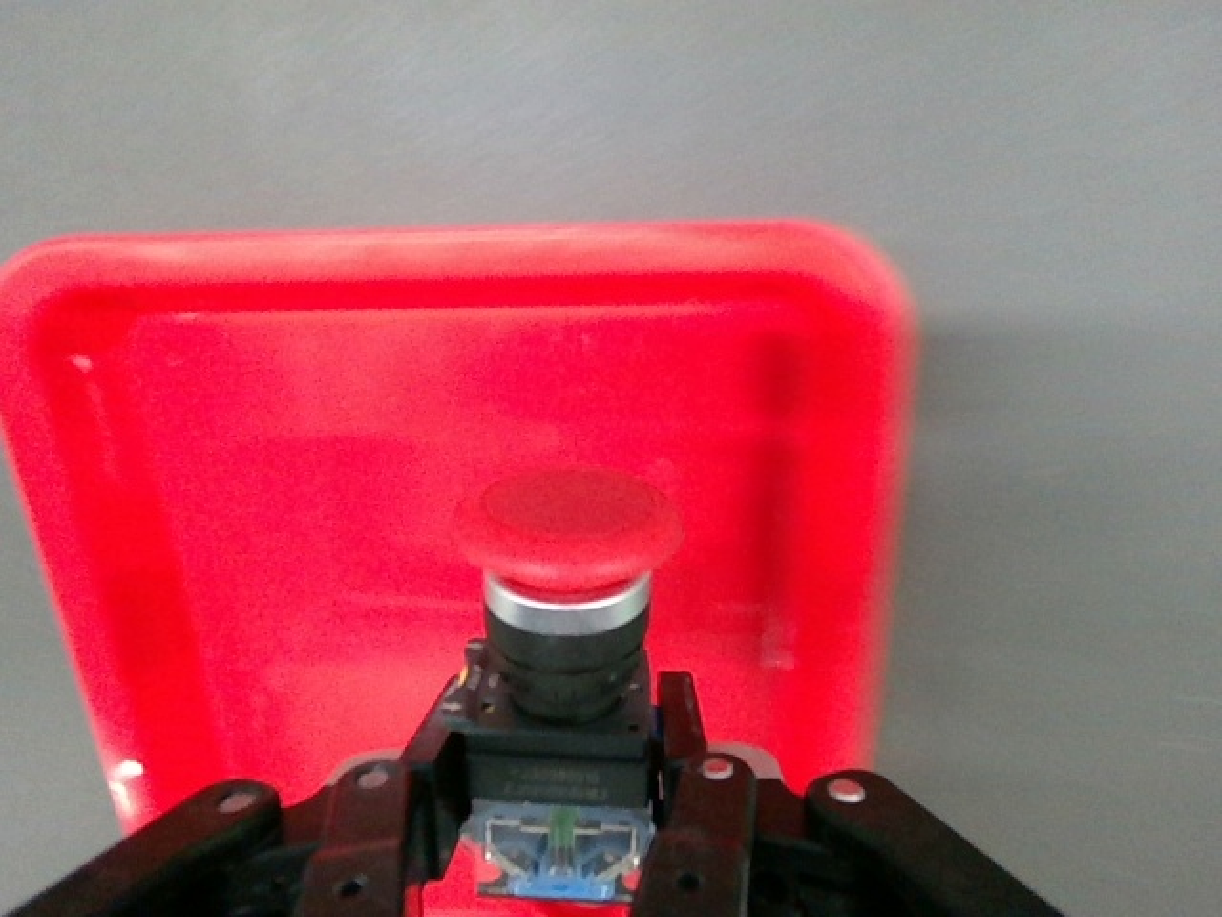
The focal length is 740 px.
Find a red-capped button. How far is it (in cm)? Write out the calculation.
Location: (562, 530)
Opposite edges: (457, 531), (680, 531)
Size in the image = 680 - 457 = 223 px
True size ≈ 4.2 cm
Depth = focal length · true size / size in the image = 740 · 4.2 / 223 = 13.9 cm
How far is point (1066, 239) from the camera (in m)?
0.222
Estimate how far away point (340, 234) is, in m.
0.211
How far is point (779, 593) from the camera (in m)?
0.261
